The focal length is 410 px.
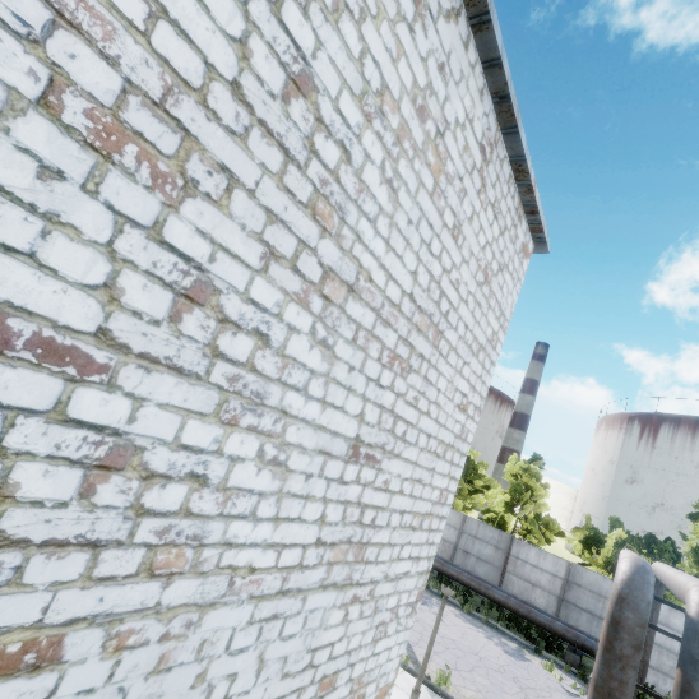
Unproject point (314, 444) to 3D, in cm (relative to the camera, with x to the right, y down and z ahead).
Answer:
(-37, 104, 444)

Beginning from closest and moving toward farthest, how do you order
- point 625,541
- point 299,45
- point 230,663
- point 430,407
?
point 299,45 < point 230,663 < point 430,407 < point 625,541

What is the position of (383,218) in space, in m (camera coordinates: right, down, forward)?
(0.40, -1.49, 4.68)

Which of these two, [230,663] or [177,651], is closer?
[177,651]

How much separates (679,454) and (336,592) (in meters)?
87.6

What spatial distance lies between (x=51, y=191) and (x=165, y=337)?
1055 mm

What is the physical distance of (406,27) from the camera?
14.4ft

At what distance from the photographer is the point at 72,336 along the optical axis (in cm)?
252

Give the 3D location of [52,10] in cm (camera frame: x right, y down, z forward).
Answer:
(-153, -175, 221)

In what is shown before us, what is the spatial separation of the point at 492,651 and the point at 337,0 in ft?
63.8

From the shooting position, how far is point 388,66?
14.1 feet

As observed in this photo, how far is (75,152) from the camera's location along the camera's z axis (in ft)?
7.82

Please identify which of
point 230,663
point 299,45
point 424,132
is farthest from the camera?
point 424,132

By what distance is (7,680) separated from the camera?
101 inches

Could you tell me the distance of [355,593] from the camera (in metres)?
5.69

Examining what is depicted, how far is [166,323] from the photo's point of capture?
116 inches

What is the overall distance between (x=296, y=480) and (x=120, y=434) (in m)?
1.95

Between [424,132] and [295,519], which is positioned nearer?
[295,519]

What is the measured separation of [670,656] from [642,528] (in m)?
66.3

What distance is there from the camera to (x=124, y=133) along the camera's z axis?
100 inches

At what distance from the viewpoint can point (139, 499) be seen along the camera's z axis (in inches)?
119

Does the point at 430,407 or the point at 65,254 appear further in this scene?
the point at 430,407

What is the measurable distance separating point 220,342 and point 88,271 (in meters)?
1.03
